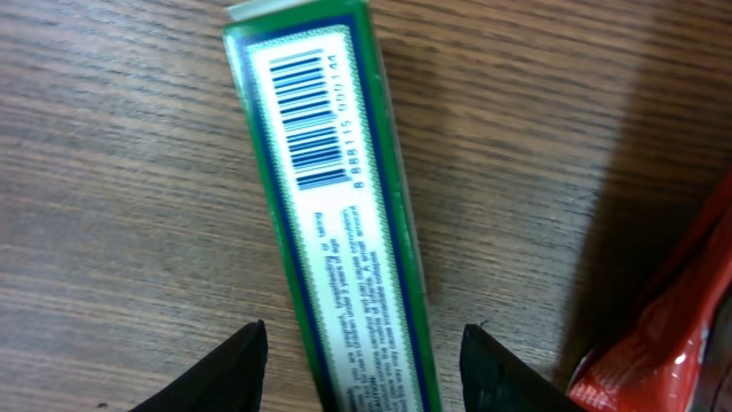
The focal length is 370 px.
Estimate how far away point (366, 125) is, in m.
0.067
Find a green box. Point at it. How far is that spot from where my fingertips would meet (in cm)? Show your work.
Where the fingertips would meet: at (361, 341), depth ≈ 9.5 cm
Green box: at (301, 41), depth ≈ 6.4 cm
Forward = object depth − fingertip depth = 6.4 − 9.5 = -3.1 cm
Right of the fingertips ≈ -1.0 cm
Down from the fingertips ≈ -6.3 cm
Total distance = √(forward² + right² + down²) = √((-3.1)² + (-1.0)² + (-6.3)²) = 7.1 cm
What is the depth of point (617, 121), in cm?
9.9
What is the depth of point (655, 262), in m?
0.107
